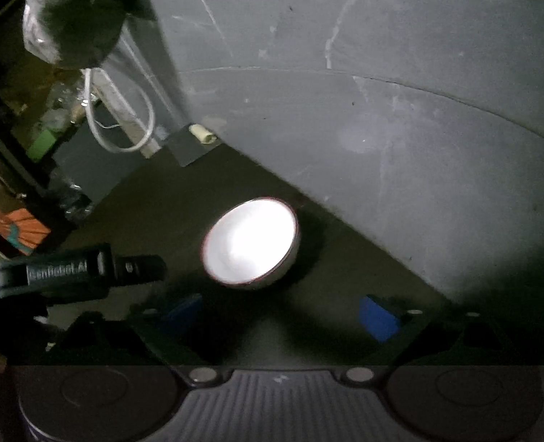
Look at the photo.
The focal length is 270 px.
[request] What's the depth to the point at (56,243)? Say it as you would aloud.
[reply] One hundred thirty-one centimetres
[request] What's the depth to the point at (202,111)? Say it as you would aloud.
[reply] Forty centimetres
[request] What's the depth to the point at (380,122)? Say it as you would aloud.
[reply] Twelve centimetres
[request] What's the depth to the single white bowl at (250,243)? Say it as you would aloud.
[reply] Twenty-two centimetres
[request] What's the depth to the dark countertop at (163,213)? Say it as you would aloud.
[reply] Thirty-seven centimetres
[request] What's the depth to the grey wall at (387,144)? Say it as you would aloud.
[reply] Twelve centimetres
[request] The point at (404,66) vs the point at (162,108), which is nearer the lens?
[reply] The point at (404,66)
